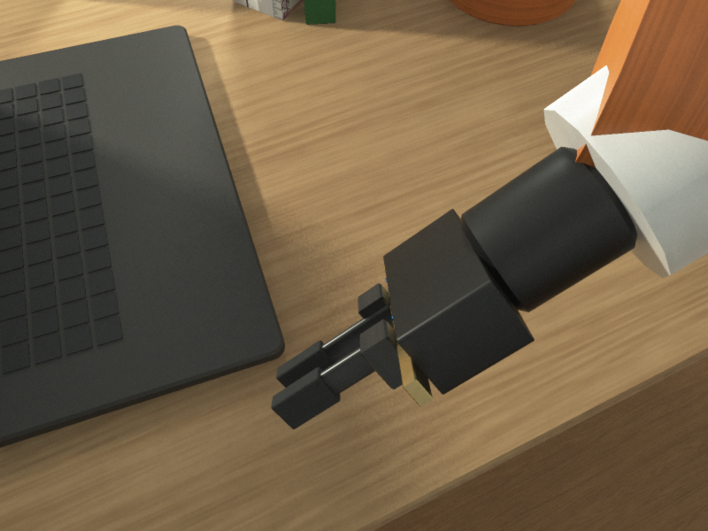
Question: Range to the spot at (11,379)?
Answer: 35.1 centimeters

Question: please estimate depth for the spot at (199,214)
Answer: 41.7 centimeters

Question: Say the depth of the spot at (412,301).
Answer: 22.8 centimeters

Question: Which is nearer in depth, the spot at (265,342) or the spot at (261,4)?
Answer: The spot at (265,342)

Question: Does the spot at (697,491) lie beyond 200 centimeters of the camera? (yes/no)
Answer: No

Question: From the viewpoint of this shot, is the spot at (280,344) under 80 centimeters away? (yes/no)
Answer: Yes

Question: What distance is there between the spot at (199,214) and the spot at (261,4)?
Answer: 25.3 centimeters

